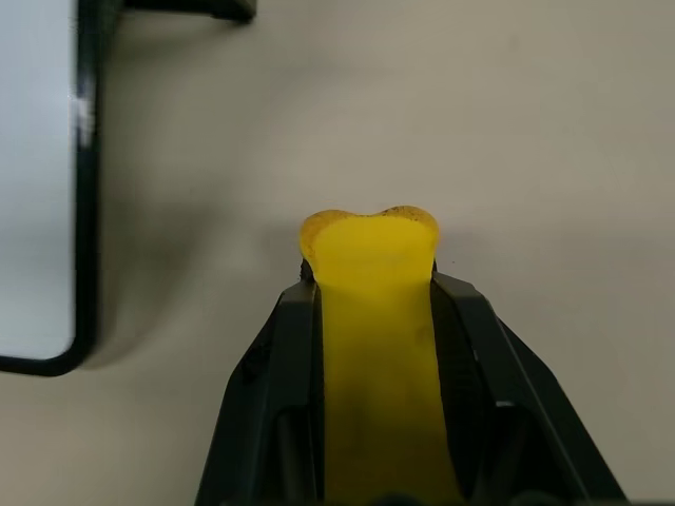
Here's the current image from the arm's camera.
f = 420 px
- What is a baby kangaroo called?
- A joey
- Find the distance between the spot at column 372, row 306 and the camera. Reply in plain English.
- Approximately 9.1 cm.
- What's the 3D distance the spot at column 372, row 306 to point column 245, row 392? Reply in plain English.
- The distance is about 3.6 cm.
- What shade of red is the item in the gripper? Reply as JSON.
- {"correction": "The item in the gripper is yellow, not red."}
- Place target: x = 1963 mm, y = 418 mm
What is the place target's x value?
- 1963 mm
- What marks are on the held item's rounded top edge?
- The rounded top edge has small dark specks.
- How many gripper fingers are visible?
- Two
